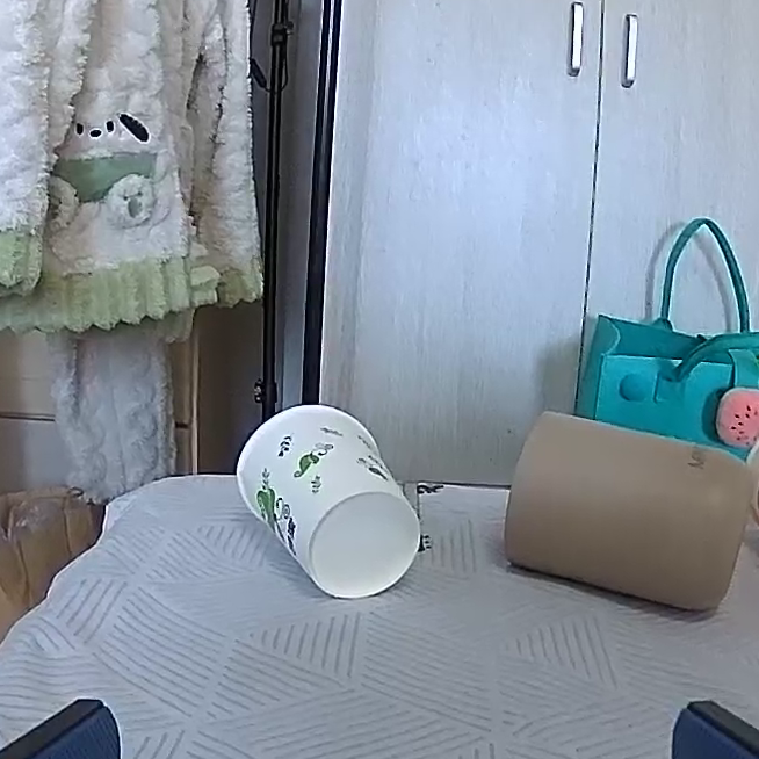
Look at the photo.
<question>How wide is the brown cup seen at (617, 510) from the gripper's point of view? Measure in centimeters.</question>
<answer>7.1</answer>
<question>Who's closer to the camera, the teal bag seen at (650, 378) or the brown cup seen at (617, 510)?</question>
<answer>brown cup</answer>
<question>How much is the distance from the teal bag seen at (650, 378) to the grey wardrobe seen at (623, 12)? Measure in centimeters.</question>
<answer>48.4</answer>
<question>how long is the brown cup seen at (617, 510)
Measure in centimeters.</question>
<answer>10.3</answer>
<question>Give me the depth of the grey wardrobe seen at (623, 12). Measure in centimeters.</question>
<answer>92.6</answer>
